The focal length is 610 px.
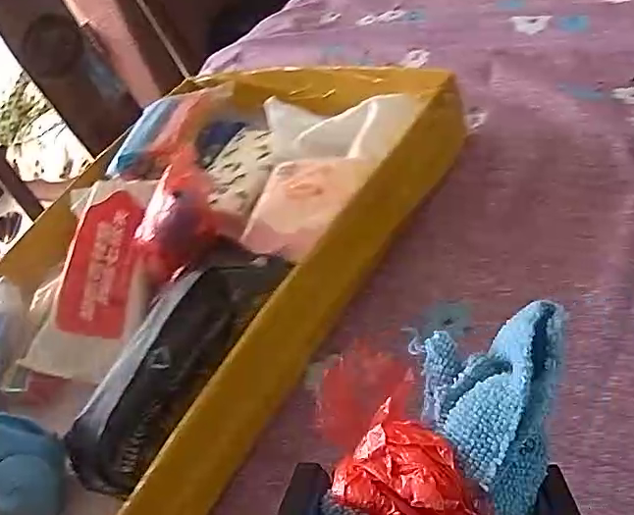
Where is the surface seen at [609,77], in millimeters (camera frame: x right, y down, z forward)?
(171, -113, 322)

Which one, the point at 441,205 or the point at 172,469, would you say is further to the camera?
the point at 441,205

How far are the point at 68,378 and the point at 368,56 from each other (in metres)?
0.298

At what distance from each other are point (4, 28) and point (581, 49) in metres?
0.831

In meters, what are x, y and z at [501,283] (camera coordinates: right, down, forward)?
(0.077, 0.010, 0.245)

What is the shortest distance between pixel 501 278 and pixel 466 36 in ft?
0.785

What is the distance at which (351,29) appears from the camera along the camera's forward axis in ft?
1.608

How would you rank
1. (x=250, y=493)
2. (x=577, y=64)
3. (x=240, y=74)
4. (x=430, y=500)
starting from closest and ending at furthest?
(x=430, y=500), (x=250, y=493), (x=577, y=64), (x=240, y=74)

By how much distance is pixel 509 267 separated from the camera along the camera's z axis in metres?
0.250

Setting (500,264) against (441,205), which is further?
(441,205)

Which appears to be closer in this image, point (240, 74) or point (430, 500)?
point (430, 500)

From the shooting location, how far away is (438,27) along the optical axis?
0.442 m

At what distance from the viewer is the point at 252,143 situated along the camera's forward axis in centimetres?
35.6

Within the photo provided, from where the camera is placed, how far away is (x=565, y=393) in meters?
0.198

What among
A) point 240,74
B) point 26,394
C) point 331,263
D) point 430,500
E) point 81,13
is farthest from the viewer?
point 81,13

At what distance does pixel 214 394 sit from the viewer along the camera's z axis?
0.208 meters

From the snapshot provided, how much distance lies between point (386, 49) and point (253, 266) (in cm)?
24.2

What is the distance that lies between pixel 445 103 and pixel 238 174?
11.9 centimetres

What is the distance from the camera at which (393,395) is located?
11.8 centimetres

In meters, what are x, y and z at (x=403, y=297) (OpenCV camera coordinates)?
(0.038, 0.018, 0.262)

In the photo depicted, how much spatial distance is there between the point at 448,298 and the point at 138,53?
4.397 feet

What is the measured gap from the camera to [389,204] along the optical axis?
0.274m

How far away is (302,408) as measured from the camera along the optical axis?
0.239 metres
